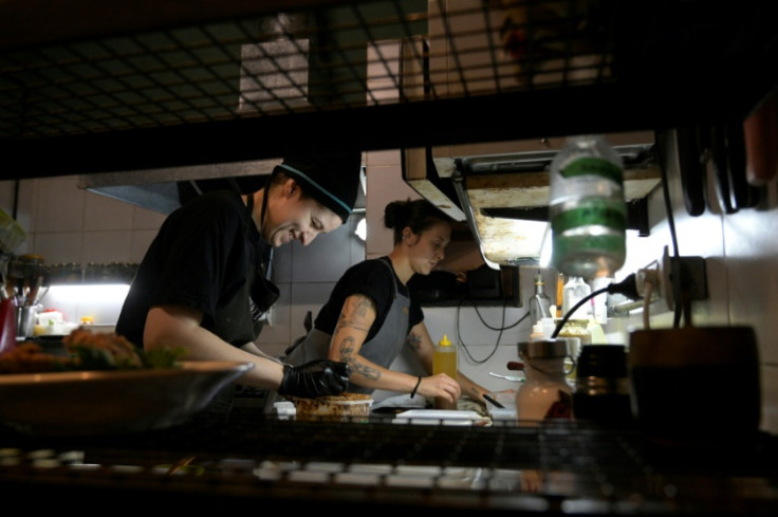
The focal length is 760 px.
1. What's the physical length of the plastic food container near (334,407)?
0.16 meters
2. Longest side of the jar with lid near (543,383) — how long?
0.12 meters
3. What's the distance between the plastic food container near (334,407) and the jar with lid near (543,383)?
0.67 meters
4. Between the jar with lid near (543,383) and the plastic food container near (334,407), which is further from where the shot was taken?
The plastic food container
